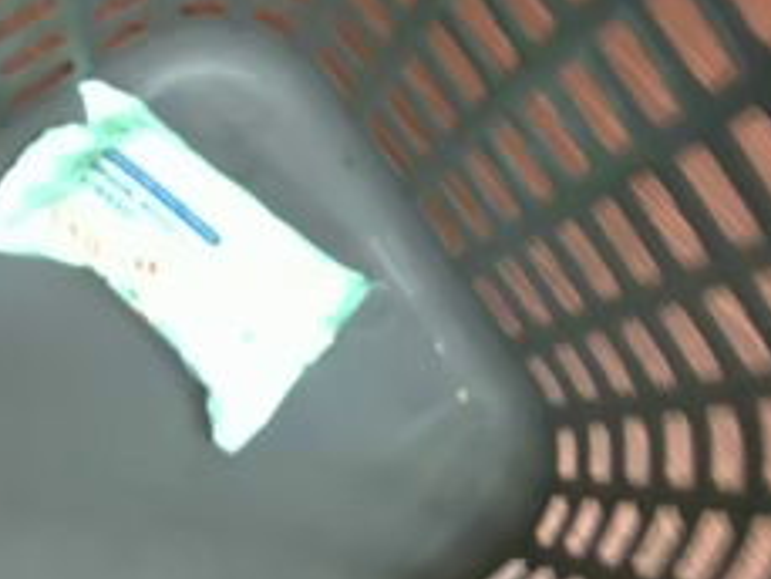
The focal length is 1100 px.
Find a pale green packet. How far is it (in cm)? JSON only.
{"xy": [112, 203], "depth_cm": 36.1}
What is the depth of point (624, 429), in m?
0.35
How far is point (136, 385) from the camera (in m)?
0.40
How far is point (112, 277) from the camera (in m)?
0.37
